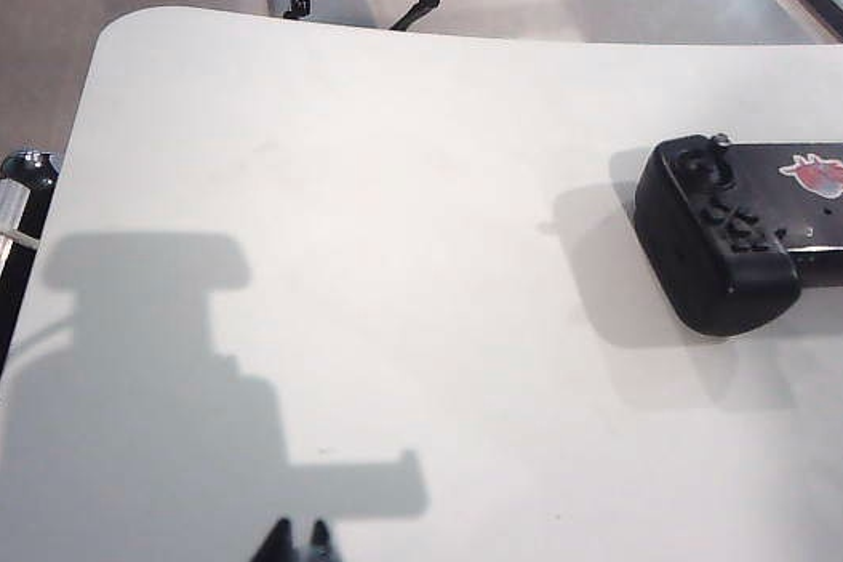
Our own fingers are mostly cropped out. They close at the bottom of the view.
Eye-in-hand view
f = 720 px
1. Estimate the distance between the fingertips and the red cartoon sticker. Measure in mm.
Distance from the fingertips to the red cartoon sticker: 388 mm.
